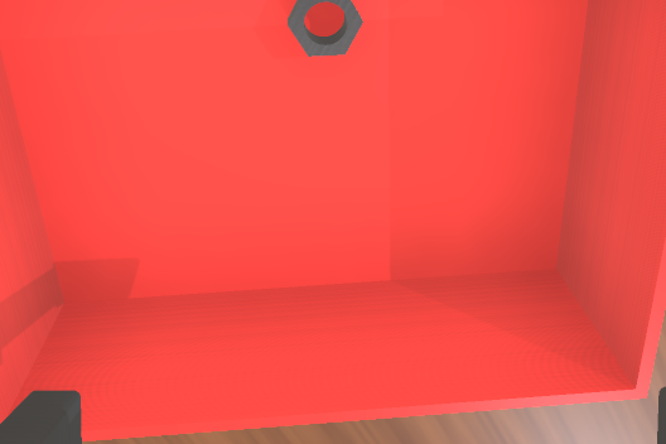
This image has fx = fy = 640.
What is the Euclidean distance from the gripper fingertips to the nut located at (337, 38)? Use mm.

Roughly 116 millimetres.

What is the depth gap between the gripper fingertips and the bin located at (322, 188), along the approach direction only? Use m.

Roughly 0.113 metres.

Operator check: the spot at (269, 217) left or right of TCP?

Left.

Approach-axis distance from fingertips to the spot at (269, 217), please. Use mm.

Roughly 116 millimetres.

